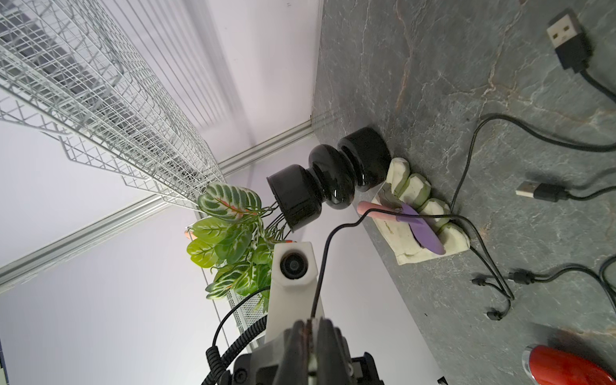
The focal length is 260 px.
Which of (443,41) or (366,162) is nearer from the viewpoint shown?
(443,41)

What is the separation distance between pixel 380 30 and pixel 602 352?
1.130 feet

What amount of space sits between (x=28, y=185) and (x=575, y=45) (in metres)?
0.75

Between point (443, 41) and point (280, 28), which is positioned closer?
point (443, 41)

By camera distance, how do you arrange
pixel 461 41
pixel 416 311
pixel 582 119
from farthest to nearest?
pixel 416 311
pixel 461 41
pixel 582 119

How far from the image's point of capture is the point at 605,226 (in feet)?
0.58

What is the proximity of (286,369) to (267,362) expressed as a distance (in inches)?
3.53

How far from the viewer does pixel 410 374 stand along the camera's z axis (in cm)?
67.2

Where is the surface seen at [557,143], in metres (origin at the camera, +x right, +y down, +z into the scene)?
(0.167, -0.031, 0.176)

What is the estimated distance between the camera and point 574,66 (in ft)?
0.49

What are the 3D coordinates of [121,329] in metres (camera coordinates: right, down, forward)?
(-0.485, 0.332, 0.696)

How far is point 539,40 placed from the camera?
0.16 m

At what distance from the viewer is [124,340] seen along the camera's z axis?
2.267ft

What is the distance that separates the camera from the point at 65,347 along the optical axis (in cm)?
68.8

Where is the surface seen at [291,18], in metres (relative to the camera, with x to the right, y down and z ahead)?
(-0.029, -0.277, 0.446)

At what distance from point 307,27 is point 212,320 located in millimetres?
680

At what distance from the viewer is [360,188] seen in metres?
0.42

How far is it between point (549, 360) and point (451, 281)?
151 millimetres

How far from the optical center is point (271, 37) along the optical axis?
460 mm

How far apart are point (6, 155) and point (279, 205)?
1.430ft

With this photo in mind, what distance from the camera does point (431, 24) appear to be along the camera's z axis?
0.23m

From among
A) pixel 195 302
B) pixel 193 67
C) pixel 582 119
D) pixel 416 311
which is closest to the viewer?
pixel 582 119

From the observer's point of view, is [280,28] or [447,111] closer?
[447,111]
